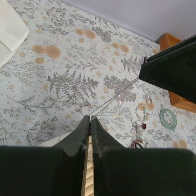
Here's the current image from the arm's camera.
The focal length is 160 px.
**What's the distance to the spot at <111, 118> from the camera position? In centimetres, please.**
47 cm.

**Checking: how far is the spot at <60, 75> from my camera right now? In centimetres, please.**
The camera is 44 cm from the spot at <60, 75>.

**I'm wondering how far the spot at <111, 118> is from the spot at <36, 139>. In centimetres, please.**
It's about 22 cm.

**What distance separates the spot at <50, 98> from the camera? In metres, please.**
0.40 m, roughly.

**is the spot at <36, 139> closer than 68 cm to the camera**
yes

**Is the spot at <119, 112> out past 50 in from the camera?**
no

